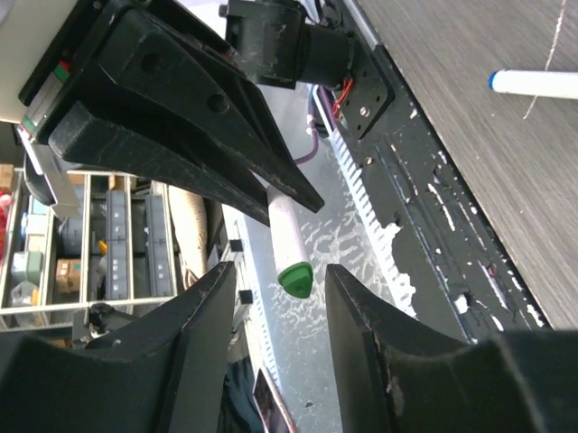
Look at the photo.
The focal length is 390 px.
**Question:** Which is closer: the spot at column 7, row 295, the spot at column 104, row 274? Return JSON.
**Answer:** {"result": "spot at column 7, row 295"}

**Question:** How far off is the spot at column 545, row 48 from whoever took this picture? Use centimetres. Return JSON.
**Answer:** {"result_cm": 25.7}

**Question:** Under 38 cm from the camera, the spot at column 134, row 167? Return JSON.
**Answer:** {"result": true}

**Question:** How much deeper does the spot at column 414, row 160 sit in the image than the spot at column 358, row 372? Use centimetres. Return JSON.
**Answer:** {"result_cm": 29.4}

